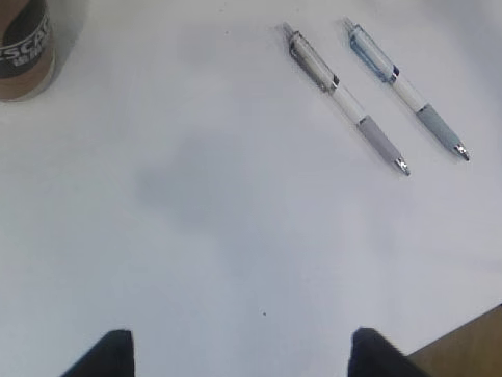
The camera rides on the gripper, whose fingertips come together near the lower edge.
(1) What's the hand-relative offset to the bottle at [0, 40]?
A: 12.3 cm left; 6.9 cm up; 18.1 cm forward B: 12.3 cm right; 6.9 cm up; 18.1 cm forward C: 12.3 cm right; 6.9 cm down; 18.1 cm forward D: 12.3 cm left; 6.9 cm down; 18.1 cm forward
Solution: A: 12.3 cm left; 6.9 cm up; 18.1 cm forward
